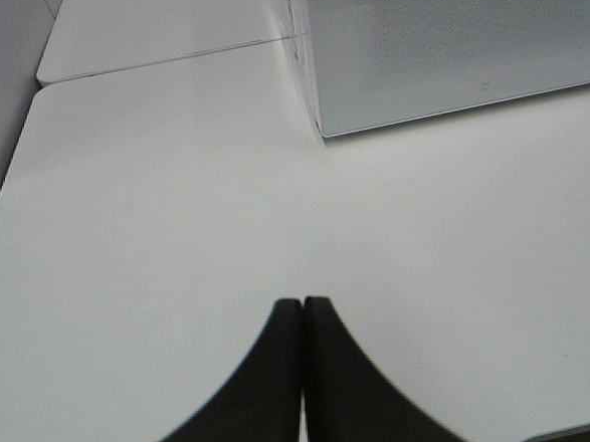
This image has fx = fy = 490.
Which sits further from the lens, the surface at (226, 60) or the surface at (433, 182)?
the surface at (226, 60)
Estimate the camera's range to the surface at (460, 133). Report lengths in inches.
20.3 inches
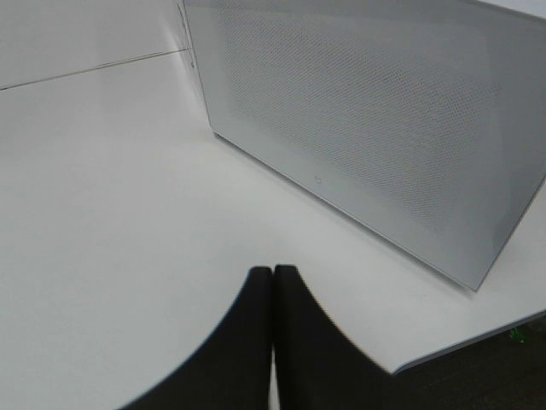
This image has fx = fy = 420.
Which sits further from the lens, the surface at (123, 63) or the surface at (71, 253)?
the surface at (123, 63)
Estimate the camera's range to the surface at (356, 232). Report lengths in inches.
17.0 inches
